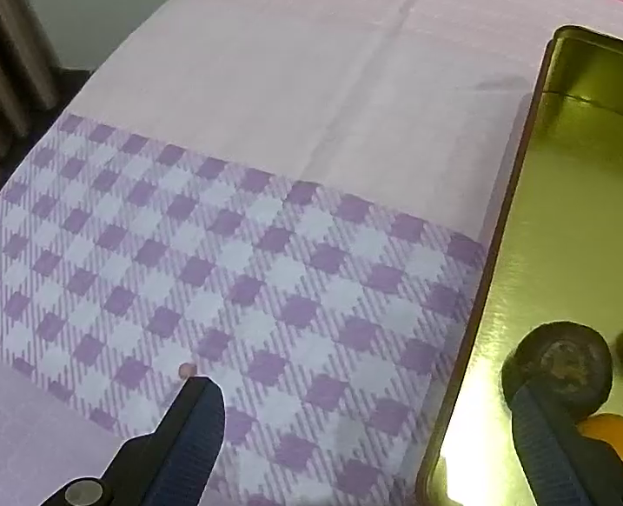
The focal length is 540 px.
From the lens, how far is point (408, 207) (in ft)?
0.757

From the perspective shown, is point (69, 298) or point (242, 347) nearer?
point (242, 347)

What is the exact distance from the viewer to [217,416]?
0.371ft

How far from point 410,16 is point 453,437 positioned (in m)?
0.246

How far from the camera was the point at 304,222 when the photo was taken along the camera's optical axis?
0.233m

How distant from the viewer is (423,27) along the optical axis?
297 mm

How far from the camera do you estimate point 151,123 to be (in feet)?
0.908

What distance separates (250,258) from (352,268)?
0.044 meters

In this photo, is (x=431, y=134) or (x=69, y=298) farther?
(x=431, y=134)

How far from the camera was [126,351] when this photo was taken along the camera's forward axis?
213 millimetres

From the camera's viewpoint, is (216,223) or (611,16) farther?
(611,16)

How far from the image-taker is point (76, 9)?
819 millimetres

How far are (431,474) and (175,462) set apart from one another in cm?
7.6

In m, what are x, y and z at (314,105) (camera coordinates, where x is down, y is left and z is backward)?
(-0.076, -0.001, -0.270)

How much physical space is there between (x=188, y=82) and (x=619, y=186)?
0.238 metres

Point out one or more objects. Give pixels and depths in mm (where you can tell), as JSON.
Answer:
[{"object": "tiny pink bead", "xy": [188, 371]}, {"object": "dark mangosteen", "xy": [564, 362], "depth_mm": 168}]

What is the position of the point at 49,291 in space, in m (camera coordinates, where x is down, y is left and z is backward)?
(0.018, 0.124, -0.231)

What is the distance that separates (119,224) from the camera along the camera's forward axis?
0.802ft
